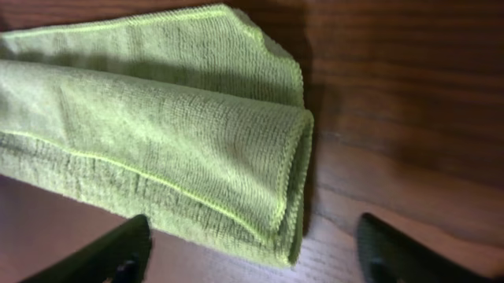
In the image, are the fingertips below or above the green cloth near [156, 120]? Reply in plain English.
The fingertips appear below the green cloth near [156, 120] in the image.
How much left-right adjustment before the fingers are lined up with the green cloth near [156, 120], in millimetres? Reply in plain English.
Compared with the fingertips, the green cloth near [156, 120] sits off to the side by 49 millimetres left.
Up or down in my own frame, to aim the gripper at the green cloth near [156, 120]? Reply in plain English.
For pointing at the green cloth near [156, 120], the required vertical shift in gripper coordinates is up.
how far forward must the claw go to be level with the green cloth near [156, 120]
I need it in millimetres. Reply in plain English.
Measured along the approach axis, the fingertips are short of the green cloth near [156, 120] by 54 millimetres.
